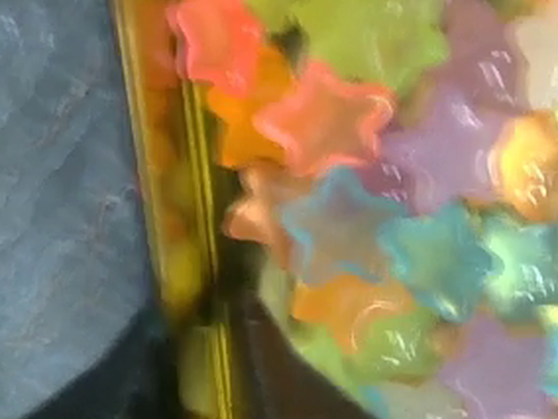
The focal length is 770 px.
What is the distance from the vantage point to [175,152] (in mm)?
144

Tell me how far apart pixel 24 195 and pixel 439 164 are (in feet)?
0.27

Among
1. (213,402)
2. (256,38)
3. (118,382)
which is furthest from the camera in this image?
(213,402)

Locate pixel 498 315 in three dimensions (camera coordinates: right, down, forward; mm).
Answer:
(40, 19, 144)

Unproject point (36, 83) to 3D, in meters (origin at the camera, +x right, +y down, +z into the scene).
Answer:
(-0.048, -0.025, 0.149)

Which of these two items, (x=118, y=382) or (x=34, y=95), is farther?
(x=34, y=95)

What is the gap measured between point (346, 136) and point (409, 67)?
0.01 metres

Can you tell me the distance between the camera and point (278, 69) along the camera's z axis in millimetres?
133

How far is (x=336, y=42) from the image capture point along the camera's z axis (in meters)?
0.13

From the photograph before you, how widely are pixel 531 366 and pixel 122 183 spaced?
0.280 ft

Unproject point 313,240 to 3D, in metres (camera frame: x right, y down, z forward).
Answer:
(0.006, 0.006, 0.139)

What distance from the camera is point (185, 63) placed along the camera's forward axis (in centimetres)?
13.7

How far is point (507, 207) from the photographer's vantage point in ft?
0.45

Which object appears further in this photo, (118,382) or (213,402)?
(213,402)

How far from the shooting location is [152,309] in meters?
0.13

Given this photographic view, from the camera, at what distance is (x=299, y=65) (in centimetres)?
13.2

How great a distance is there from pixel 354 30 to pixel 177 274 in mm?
56

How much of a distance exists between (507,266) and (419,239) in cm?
1.7

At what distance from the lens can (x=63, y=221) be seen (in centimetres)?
15.6

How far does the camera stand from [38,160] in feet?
0.50

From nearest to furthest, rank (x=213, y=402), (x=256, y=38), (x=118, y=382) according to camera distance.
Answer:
(x=118, y=382)
(x=256, y=38)
(x=213, y=402)

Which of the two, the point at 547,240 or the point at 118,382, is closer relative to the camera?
the point at 118,382
